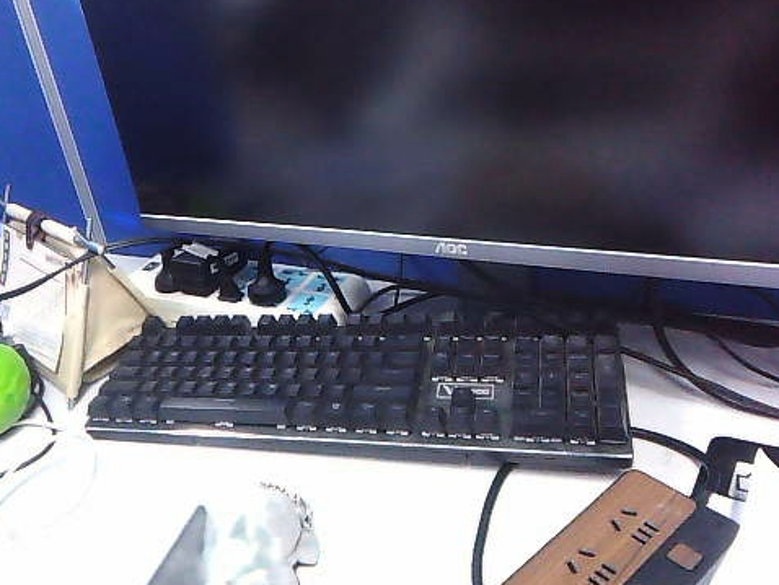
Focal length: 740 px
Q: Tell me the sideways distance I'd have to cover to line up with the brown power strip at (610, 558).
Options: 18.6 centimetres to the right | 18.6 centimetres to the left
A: 18.6 centimetres to the right
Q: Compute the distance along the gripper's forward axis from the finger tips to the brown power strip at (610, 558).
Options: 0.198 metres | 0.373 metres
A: 0.198 metres
